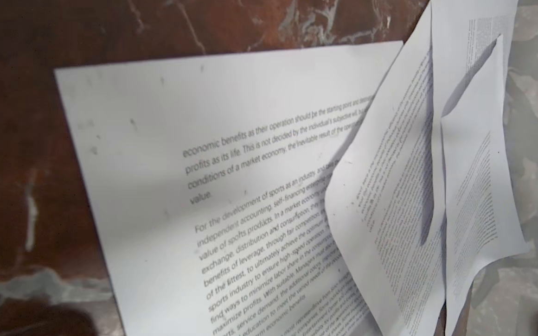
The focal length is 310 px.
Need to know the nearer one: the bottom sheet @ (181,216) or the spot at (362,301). the bottom sheet @ (181,216)
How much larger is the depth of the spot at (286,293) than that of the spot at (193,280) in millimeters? 42mm
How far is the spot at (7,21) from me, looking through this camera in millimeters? 69mm
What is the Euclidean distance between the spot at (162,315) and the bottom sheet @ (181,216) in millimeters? 34mm
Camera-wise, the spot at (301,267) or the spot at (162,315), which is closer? the spot at (162,315)
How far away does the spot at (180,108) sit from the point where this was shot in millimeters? 104mm
